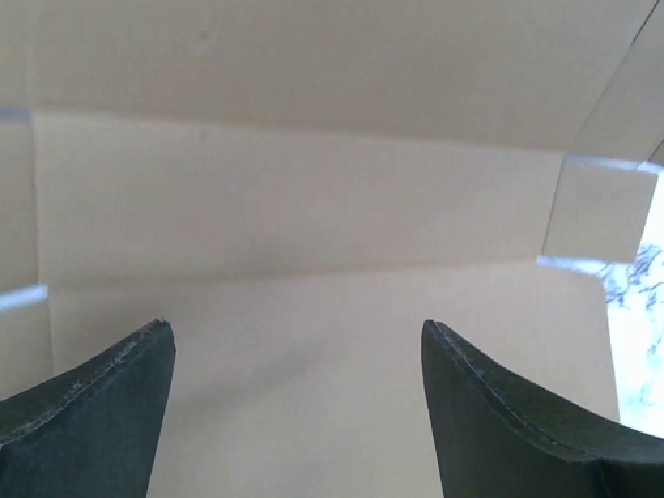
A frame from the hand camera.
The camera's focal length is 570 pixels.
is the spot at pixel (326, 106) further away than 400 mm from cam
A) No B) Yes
A
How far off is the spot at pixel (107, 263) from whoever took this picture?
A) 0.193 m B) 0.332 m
A
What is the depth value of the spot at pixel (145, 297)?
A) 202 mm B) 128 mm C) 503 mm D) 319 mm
A
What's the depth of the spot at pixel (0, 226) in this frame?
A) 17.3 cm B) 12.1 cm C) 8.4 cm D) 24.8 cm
A
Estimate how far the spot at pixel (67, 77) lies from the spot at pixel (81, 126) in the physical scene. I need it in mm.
16 mm.
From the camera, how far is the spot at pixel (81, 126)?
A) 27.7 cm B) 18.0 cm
B
